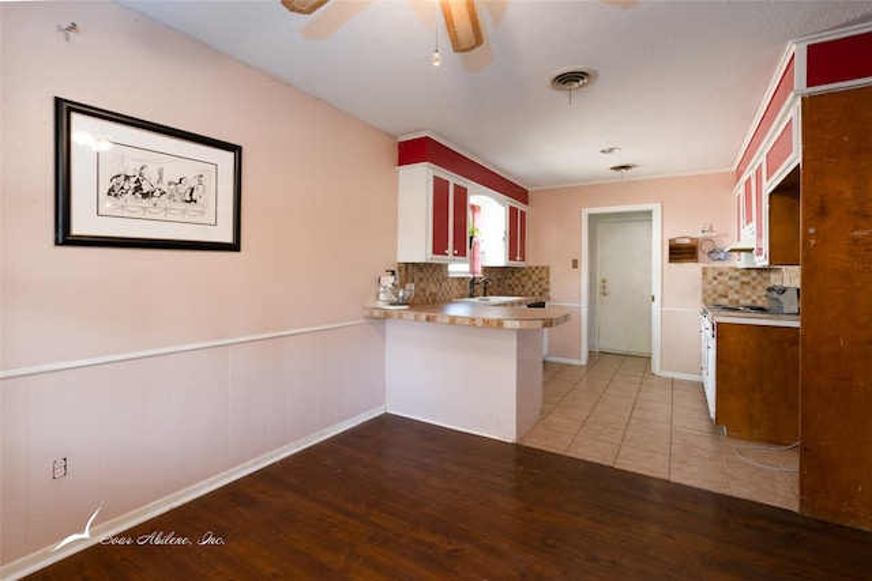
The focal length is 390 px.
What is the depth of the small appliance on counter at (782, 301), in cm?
298.6
